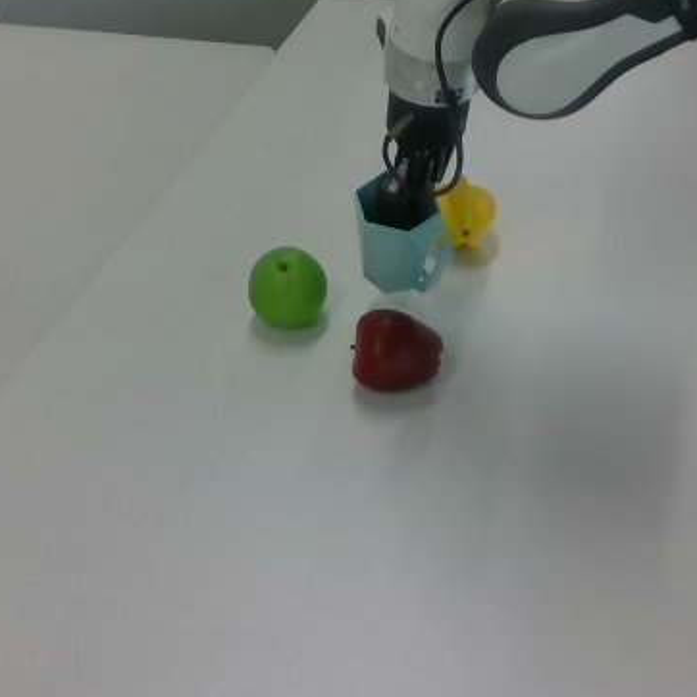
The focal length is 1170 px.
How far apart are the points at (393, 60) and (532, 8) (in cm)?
17.2
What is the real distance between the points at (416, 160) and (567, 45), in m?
0.241
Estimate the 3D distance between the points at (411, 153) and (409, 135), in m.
0.019
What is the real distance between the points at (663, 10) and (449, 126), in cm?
25.0
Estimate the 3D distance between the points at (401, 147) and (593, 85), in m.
0.230
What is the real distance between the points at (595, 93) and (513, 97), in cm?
6.3
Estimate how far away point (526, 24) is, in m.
0.864
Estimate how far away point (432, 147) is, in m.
1.063
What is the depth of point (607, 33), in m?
0.850
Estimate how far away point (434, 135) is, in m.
1.053
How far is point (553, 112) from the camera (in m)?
0.898
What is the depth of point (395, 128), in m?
1.067
